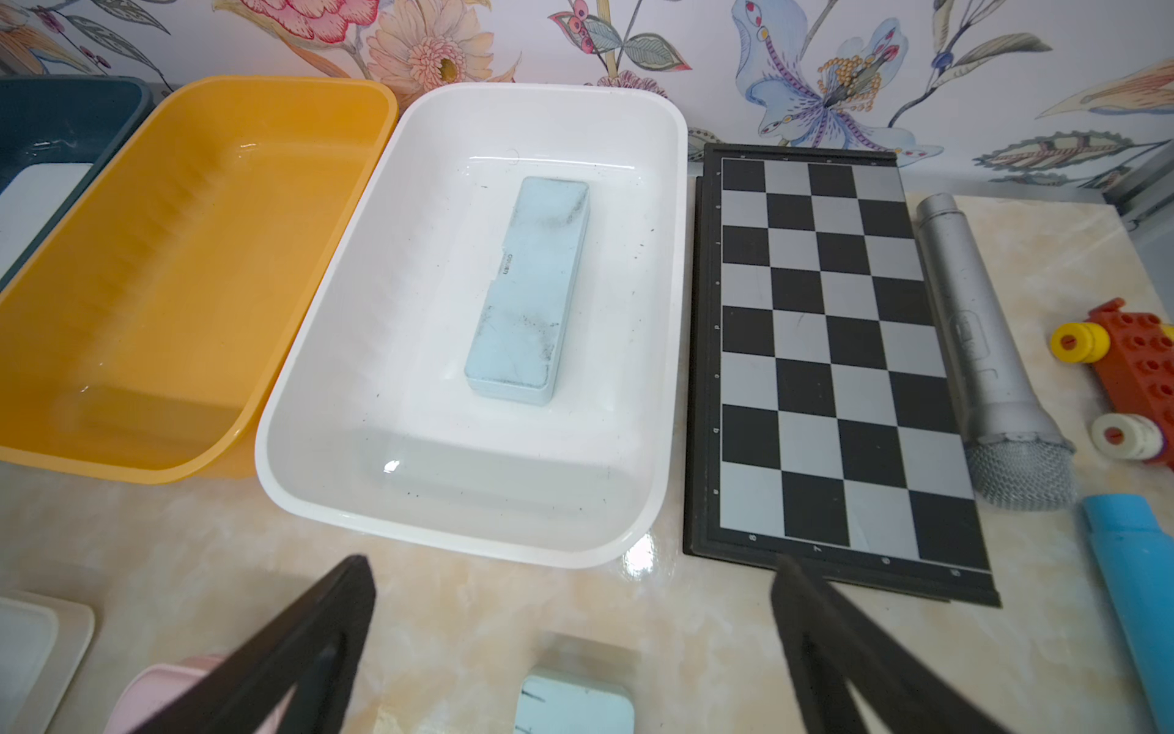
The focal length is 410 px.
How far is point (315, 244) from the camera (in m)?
0.405
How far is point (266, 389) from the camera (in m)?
0.263
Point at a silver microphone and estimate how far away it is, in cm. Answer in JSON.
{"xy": [978, 329], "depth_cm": 28.5}
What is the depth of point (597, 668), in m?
0.251
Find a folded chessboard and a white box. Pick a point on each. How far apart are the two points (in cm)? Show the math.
Folded chessboard: at (826, 350), depth ~ 28.4 cm
White box: at (355, 355), depth ~ 32.0 cm
Gap in the image plane ~ 34.5 cm
Depth gap = 32.0 - 28.4 = 3.6 cm
Distance = sqrt(gap in the image plane**2 + depth gap**2) = sqrt(34.5**2 + 3.6**2) = 34.7 cm
